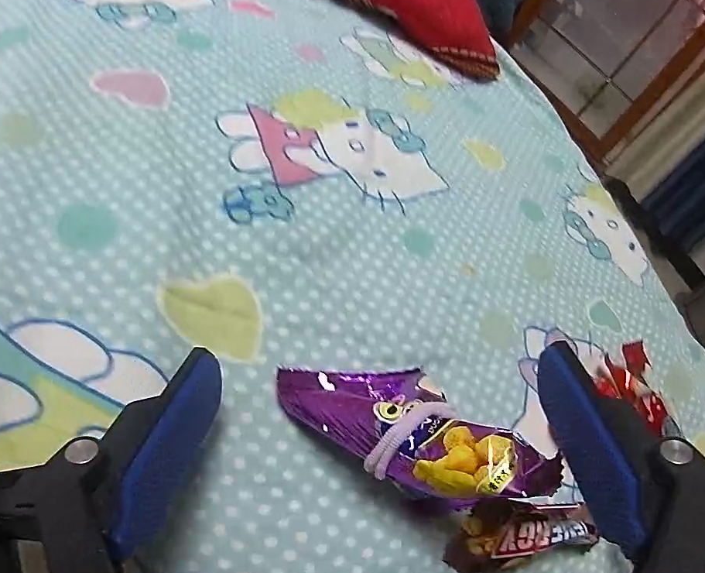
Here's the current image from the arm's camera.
Is it the spot at <50, 83> or the spot at <645, 149> that's farther from the camera?
1. the spot at <645, 149> 2. the spot at <50, 83>
Answer:
1
From where this photo was taken, how far away is the spot at <107, 47>?
1. 19 centimetres 2. 9 centimetres 3. 5 centimetres
Answer:
1
Between the spot at <350, 94> and the spot at <441, 285>, what's closest to the camera?
1. the spot at <441, 285> 2. the spot at <350, 94>
Answer:
1
Give the depth of the spot at <412, 149> relative to the camera.
1. 56 centimetres 2. 26 centimetres
Answer:
2
i need the depth for the spot at <171, 9>
1. 44 centimetres 2. 12 centimetres 3. 23 centimetres 4. 83 centimetres
Answer:
3
